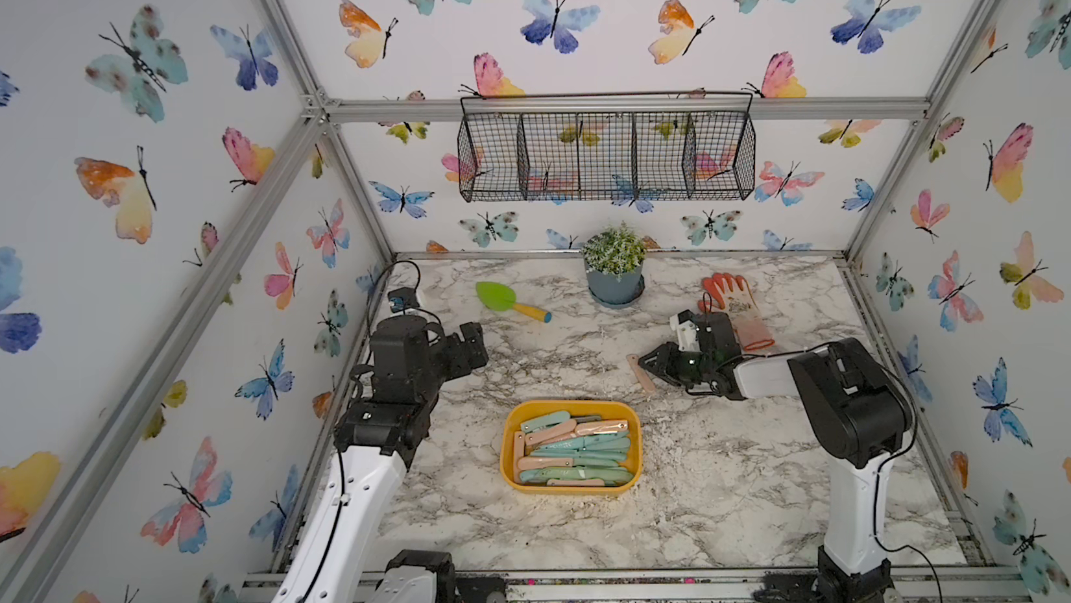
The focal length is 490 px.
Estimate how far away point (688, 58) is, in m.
0.91
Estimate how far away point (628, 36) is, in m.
0.88
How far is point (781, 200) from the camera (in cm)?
116.0
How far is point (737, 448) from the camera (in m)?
0.92
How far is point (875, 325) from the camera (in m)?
1.15
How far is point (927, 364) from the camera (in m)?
1.02
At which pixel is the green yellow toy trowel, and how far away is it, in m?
(499, 296), 1.161 m
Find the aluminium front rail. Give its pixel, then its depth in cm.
(602, 601), 76.7 cm
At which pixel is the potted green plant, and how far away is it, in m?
(614, 256), 1.010 m
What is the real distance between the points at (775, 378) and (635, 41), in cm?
63.9
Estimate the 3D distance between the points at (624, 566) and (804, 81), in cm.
93.4
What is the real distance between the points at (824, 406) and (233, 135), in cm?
94.3
